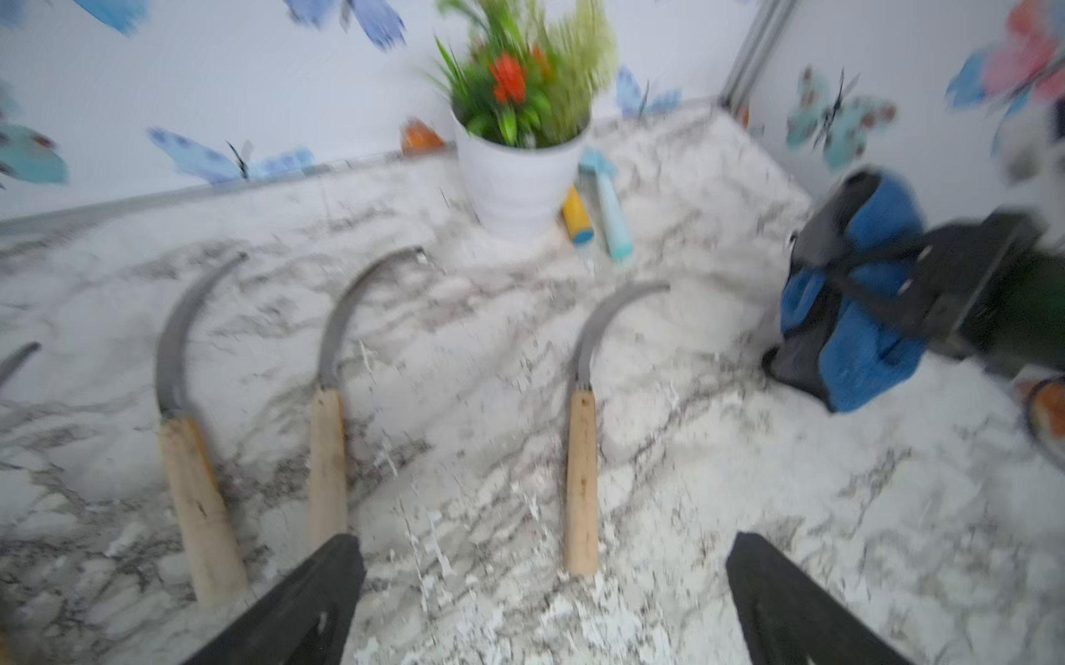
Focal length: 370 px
How long is the handle at (219, 578) in reality?
A. 2 centimetres B. 4 centimetres C. 7 centimetres D. 12 centimetres
Answer: D
